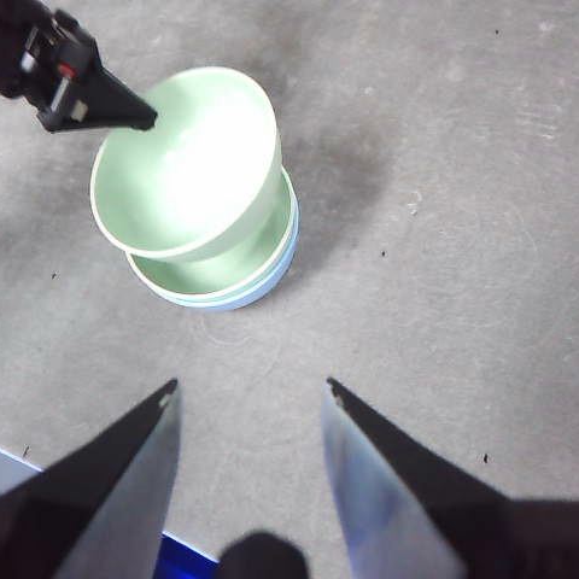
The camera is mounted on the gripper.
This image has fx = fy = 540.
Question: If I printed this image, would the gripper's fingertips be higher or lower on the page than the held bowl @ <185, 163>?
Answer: lower

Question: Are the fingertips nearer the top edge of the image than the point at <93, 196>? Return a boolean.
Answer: false

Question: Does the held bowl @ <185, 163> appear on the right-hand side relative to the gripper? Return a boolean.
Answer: false

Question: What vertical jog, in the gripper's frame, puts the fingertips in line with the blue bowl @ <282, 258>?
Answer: 5.0 cm down

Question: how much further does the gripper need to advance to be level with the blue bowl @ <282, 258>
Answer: 25.9 cm

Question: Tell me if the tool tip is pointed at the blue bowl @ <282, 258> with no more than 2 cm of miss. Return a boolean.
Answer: false

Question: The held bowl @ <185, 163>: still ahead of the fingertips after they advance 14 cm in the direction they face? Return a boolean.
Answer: true

